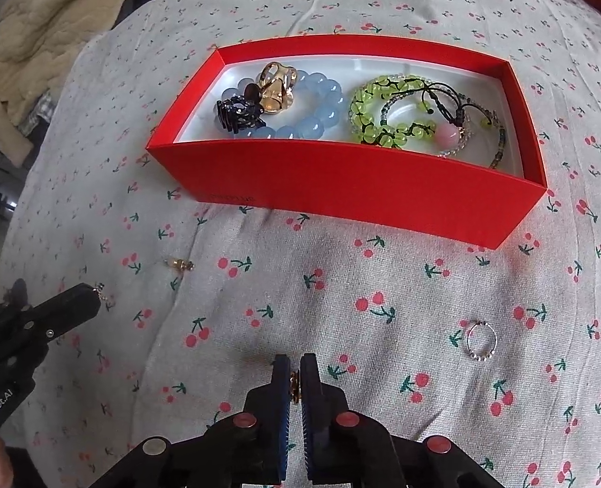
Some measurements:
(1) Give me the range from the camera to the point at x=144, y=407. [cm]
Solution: 12.7
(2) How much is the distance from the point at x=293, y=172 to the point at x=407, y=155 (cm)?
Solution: 5.0
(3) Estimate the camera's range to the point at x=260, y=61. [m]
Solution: 0.161
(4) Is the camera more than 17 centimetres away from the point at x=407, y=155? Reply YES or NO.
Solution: NO.
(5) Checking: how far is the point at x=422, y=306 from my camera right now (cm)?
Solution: 12.4
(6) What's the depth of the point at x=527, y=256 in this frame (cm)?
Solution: 11.6
